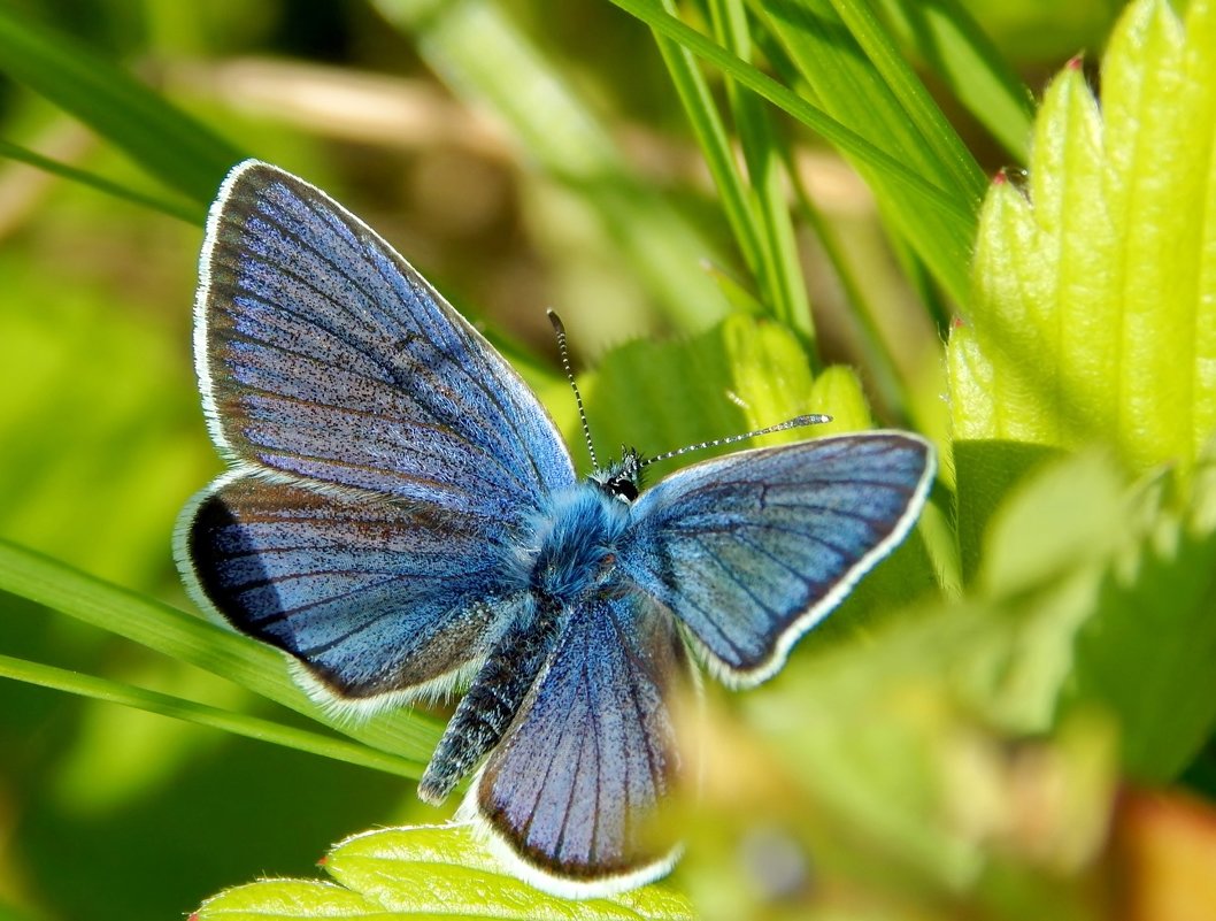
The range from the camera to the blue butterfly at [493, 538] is 6.8 cm.
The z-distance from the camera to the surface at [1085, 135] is 5.6 cm.
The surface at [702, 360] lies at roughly 6.8 cm from the camera.
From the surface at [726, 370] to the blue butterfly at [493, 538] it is 1.0 cm.
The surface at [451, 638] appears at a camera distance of 6.7 cm.
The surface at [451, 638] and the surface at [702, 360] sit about 1.2 cm from each other.
